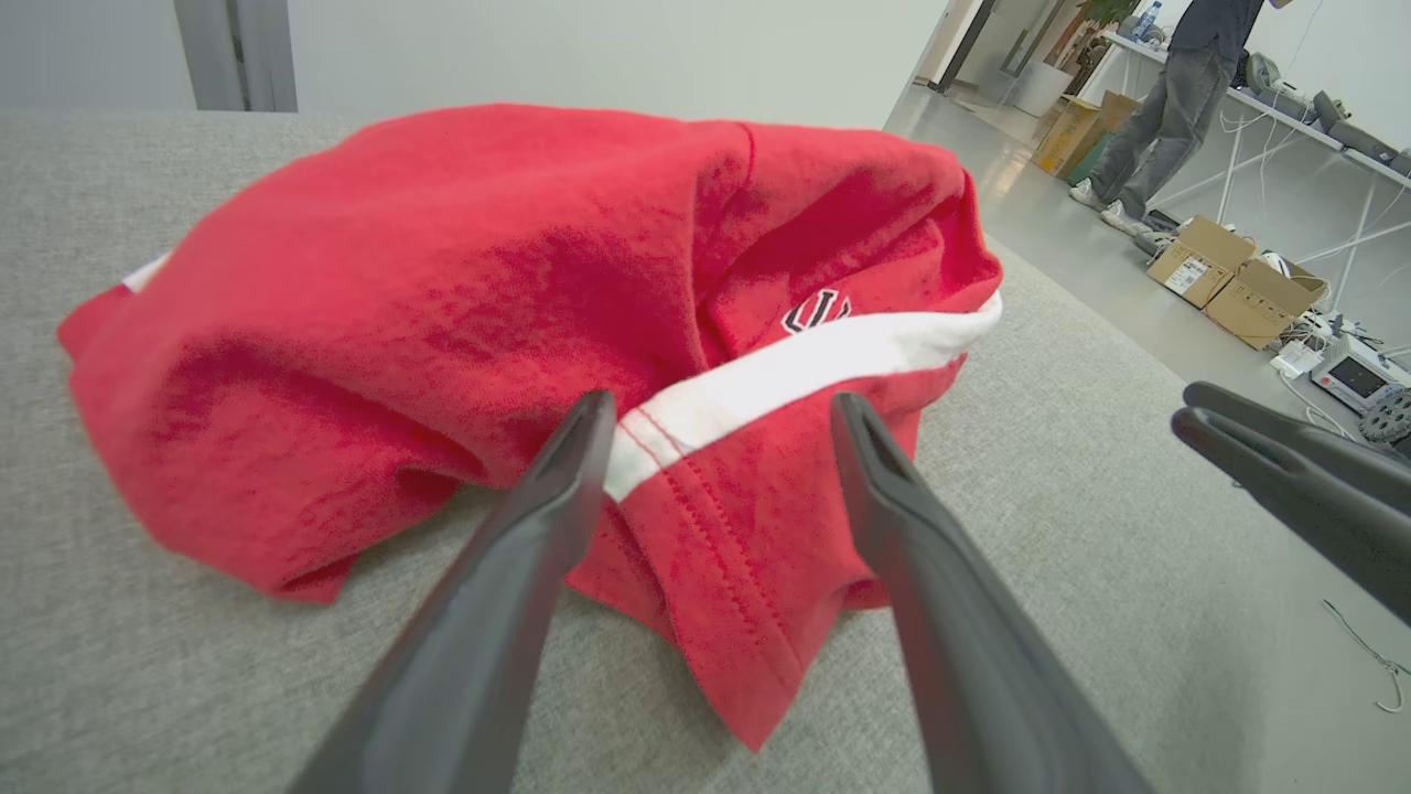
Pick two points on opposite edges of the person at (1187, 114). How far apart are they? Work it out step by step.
Physical size ~ 28.5 cm
Endpoints: (1151, 90), (1208, 127)
Size in pixels = sqrt((1208 - 1151)**2 + (127 - 90)**2) = 68 px
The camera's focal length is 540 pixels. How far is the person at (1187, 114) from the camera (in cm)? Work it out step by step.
Distance from the camera = focal length * physical size / size in pixels = 540 * 28.5 / 68 = 226.3 cm
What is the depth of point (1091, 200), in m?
2.533
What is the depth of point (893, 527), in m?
0.075
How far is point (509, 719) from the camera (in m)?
0.064
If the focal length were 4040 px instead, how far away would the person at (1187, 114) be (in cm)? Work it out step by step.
Distance from the camera = focal length * physical size / size in pixels = 4040 * 28.5 / 68 = 1693.2 cm
